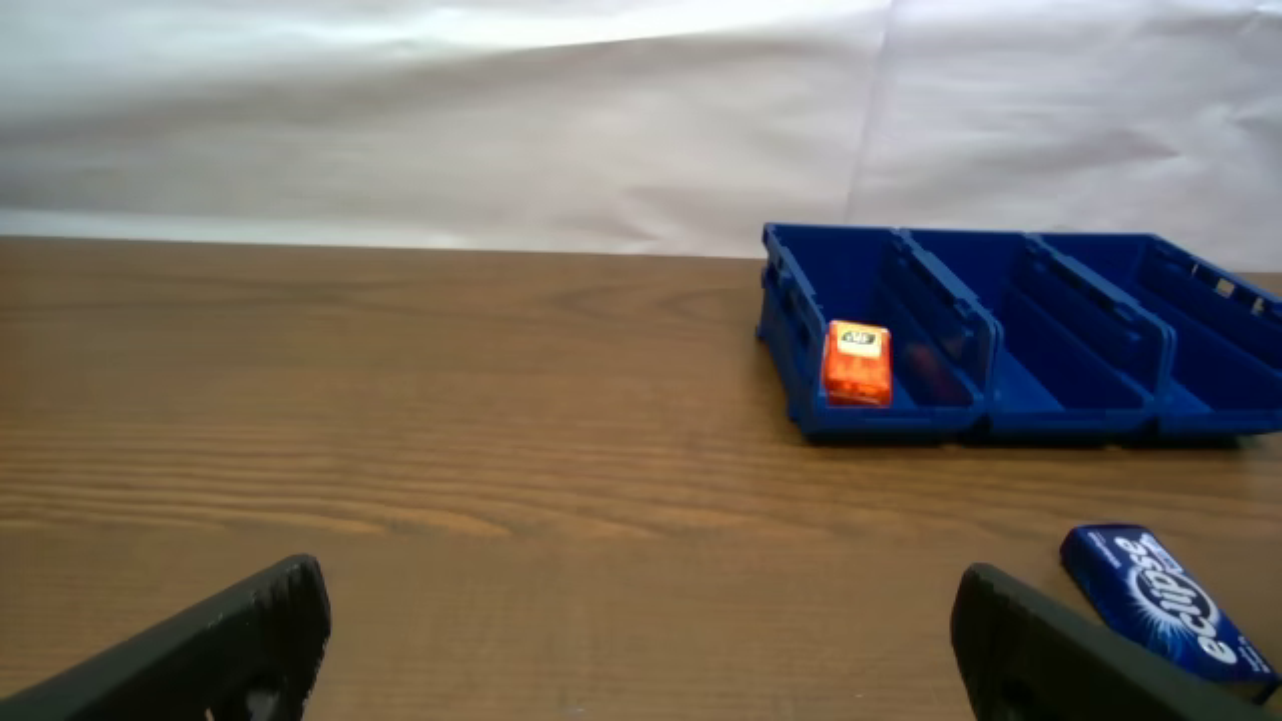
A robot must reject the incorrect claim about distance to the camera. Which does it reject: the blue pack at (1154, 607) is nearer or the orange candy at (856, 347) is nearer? the orange candy is nearer
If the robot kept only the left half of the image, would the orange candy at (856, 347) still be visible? no
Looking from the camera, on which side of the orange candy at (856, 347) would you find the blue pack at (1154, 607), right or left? right
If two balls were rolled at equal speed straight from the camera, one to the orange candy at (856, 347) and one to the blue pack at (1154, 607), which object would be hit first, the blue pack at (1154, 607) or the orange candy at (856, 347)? the blue pack
